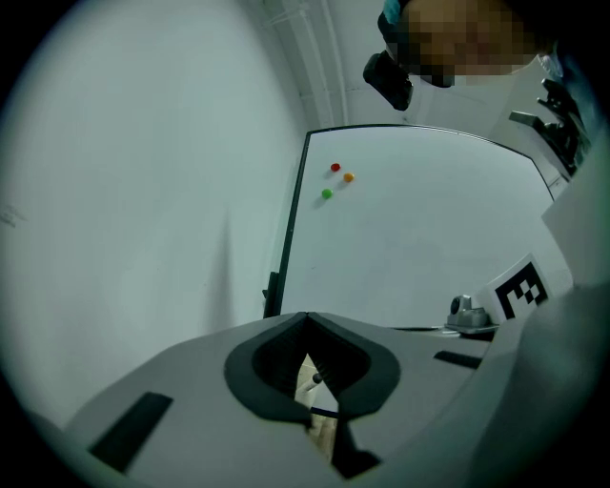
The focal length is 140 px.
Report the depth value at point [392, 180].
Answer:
Maybe 33.0 cm.
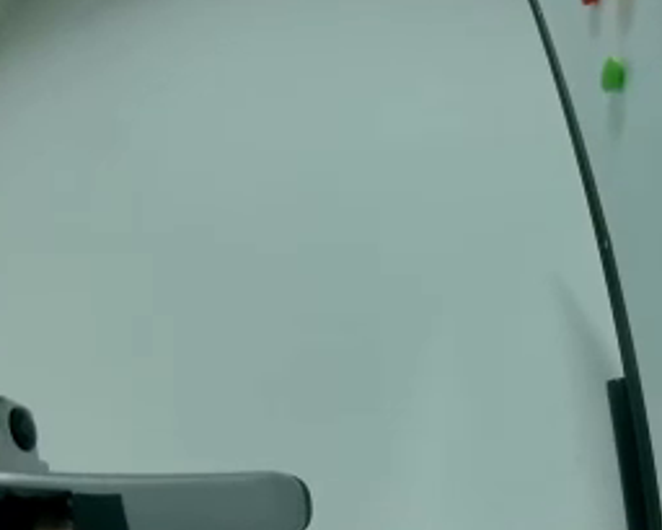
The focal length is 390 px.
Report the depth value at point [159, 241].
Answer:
Maybe 89.8 cm.
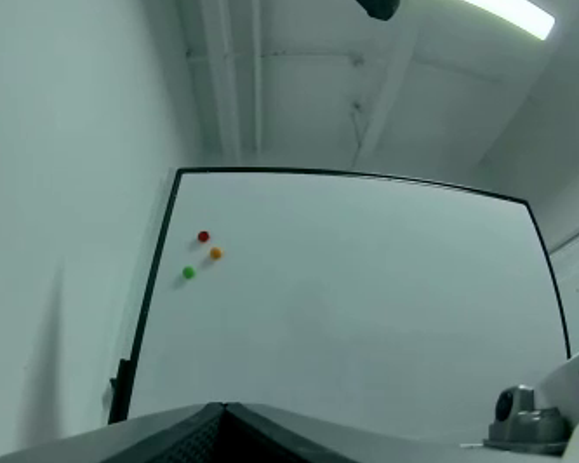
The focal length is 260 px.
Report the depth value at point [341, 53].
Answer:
Maybe 237.6 cm.
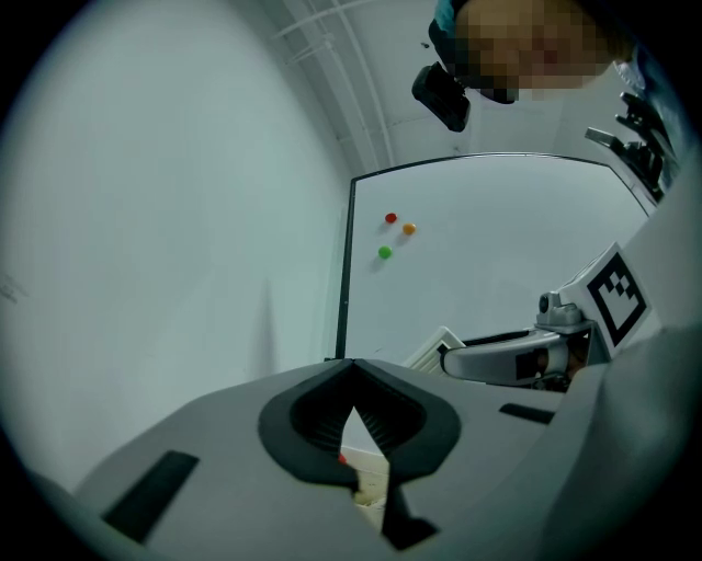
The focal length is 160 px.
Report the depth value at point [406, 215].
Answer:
Maybe 37.4 cm.
